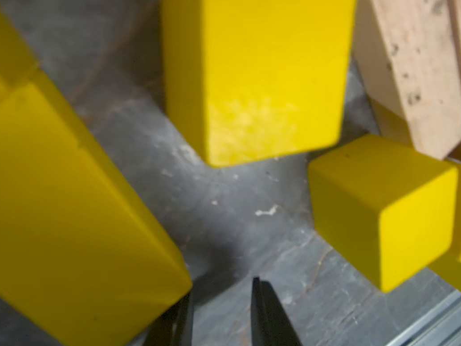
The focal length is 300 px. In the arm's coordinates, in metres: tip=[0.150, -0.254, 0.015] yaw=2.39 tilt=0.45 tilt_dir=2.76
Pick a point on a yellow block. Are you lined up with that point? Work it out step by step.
Yellow block: pixel (254, 33)
Where the gripper would land: (212, 288)
Offset right in the image ≈ -0.004 m
Offset up in the image ≈ 0.077 m
Image right, in the arm's axes = (cos(yaw), sin(yaw)) = (cos(2.39), sin(2.39)) = (-0.731, 0.683)
Image up, in the arm's axes = (-sin(yaw), cos(yaw)) = (-0.683, -0.731)
Move = offset right · image right + offset up · image up = -0.004 · (-0.731, 0.683) + 0.077 · (-0.683, -0.731) = (-0.050, -0.059) m
Target = tip + move = (0.150, -0.254) + (-0.050, -0.059) = (0.100, -0.313) m
Length of the move = √((-0.050)² + (-0.059)²) = 0.077 m
Lined up (within 0.02 m)? 0.077 ≥ 0.02, so no
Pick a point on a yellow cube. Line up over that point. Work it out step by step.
Yellow cube: pixel (382, 191)
Where the gripper would land: (212, 288)
Offset right in the image ≈ 0.040 m
Offset up in the image ≈ 0.038 m
Image right, in the arm's axes = (cos(yaw), sin(yaw)) = (cos(2.39), sin(2.39)) = (-0.731, 0.683)
Image up, in the arm's axes = (-sin(yaw), cos(yaw)) = (-0.683, -0.731)
Move = offset right · image right + offset up · image up = 0.040 · (-0.731, 0.683) + 0.038 · (-0.683, -0.731) = (-0.055, 0.000) m
Target = tip + move = (0.150, -0.254) + (-0.055, 0.000) = (0.095, -0.254) m
Length of the move = √((-0.055)² + 0.000²) = 0.055 m
Already lined up (within 0.02 m)? 0.055 ≥ 0.02, so no
